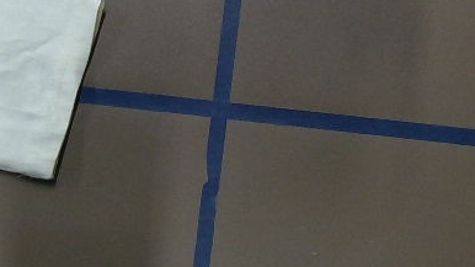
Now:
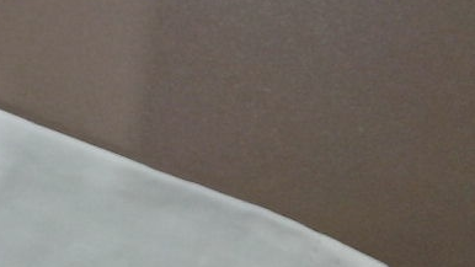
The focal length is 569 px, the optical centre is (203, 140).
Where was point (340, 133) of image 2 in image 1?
out of view
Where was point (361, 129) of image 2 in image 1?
out of view
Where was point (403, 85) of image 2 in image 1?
out of view
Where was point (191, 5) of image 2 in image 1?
out of view
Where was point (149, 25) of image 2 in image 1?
out of view
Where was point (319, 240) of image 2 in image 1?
out of view
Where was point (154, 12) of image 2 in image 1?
out of view
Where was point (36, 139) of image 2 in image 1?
out of view
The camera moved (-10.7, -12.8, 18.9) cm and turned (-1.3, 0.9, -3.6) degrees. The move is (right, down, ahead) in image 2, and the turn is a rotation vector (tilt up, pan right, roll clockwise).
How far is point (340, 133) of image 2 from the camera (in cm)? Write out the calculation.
Match in image 1: out of view, so can't triangulate
Depth: about 15.5 cm
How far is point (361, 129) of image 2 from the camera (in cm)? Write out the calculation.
Match in image 1: out of view, so can't triangulate
Depth: about 15.5 cm
